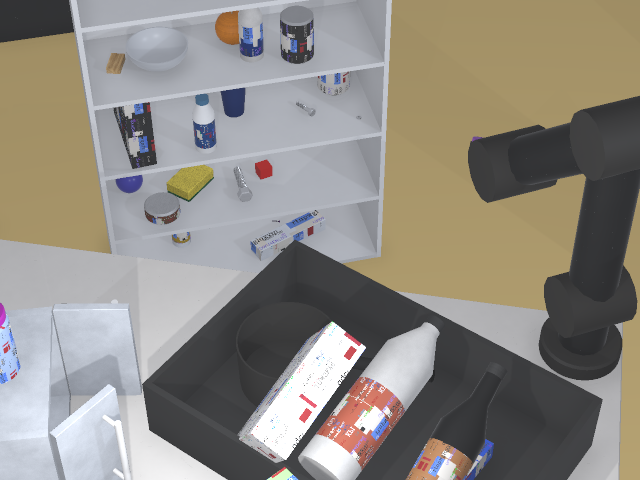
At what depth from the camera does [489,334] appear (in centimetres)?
228.8

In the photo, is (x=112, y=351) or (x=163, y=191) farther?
(x=163, y=191)

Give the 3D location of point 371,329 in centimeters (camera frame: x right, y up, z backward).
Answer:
(9.0, -15.7, -228.6)

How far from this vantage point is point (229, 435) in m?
1.986

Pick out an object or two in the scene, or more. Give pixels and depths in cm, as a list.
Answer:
- bottle [373, 405]: 195.4 cm

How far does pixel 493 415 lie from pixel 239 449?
1.459 feet

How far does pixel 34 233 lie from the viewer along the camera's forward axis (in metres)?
3.414

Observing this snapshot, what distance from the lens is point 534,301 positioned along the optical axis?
3239mm

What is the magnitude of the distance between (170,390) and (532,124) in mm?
1902

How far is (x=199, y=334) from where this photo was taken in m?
2.131

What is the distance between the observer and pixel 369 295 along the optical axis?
2.230 metres

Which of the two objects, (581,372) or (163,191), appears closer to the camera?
(581,372)

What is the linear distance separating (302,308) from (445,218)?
1.301 metres

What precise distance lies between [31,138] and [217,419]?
176.1 cm

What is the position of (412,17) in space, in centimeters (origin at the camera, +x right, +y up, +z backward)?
(29.0, 69.7, -409.5)

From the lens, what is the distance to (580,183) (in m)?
3.546

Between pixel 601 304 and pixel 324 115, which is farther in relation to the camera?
pixel 324 115

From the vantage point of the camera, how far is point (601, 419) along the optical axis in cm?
215.6
